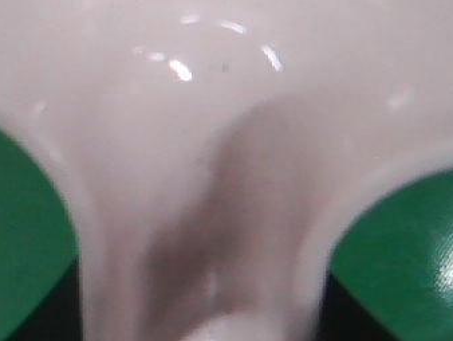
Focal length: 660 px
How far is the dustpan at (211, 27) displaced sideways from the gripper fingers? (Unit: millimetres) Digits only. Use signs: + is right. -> 4
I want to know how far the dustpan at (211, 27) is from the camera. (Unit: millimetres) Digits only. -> 118
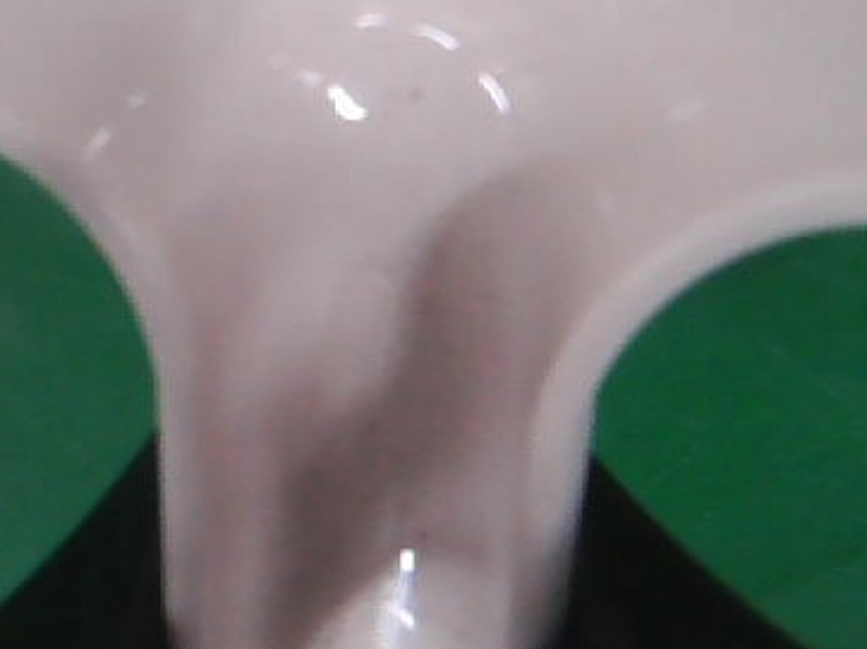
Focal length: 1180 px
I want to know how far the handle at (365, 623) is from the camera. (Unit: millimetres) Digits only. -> 96
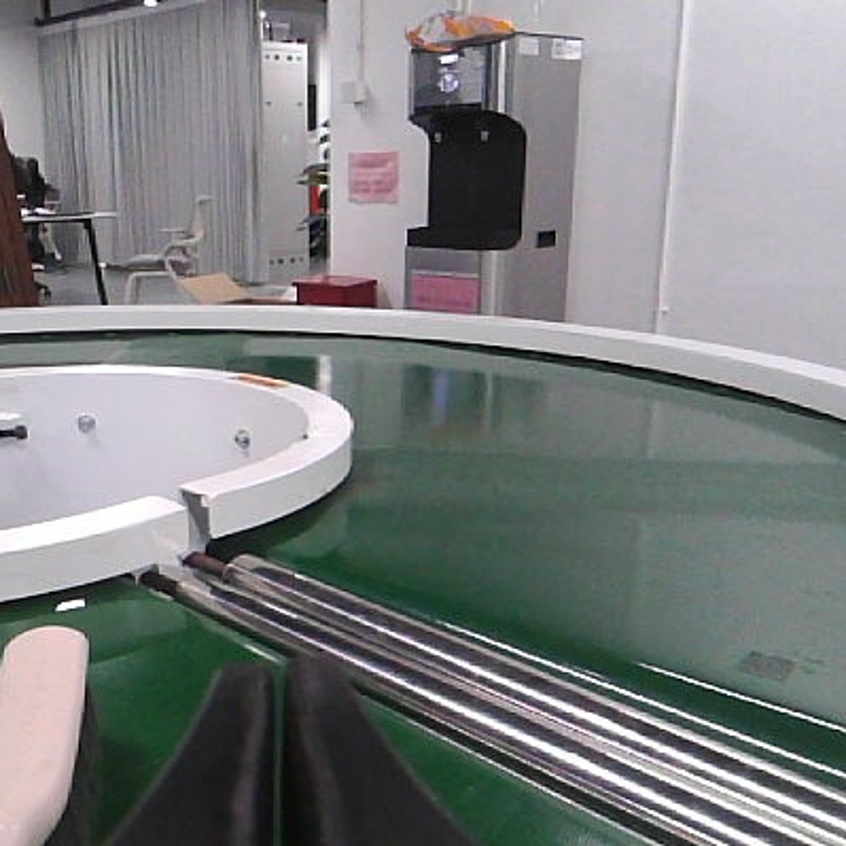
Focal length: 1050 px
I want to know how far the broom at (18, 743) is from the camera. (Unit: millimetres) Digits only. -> 386
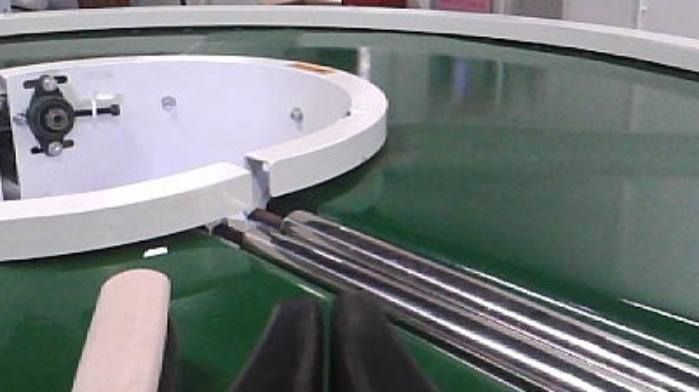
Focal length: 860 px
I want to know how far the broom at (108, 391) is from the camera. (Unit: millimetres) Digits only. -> 365
